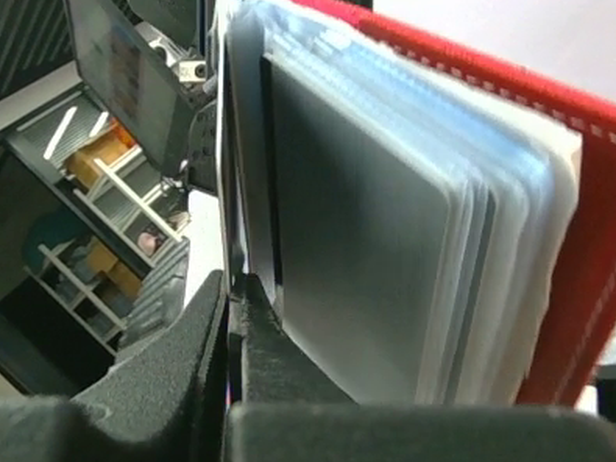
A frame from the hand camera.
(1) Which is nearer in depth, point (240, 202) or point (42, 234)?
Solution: point (240, 202)
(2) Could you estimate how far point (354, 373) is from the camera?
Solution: roughly 15.2 cm
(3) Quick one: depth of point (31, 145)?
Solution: roughly 413.6 cm
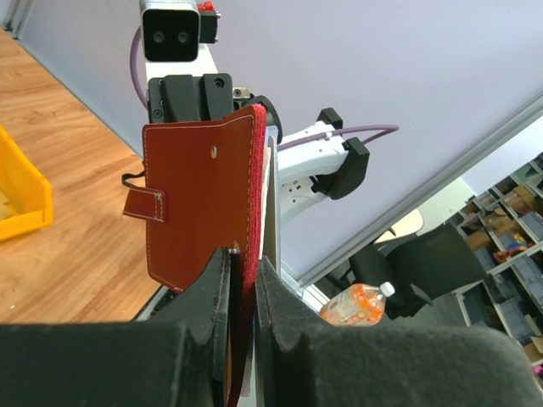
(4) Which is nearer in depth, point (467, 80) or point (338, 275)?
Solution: point (467, 80)
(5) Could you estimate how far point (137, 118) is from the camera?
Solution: roughly 93.6 cm
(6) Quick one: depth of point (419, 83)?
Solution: roughly 76.9 cm
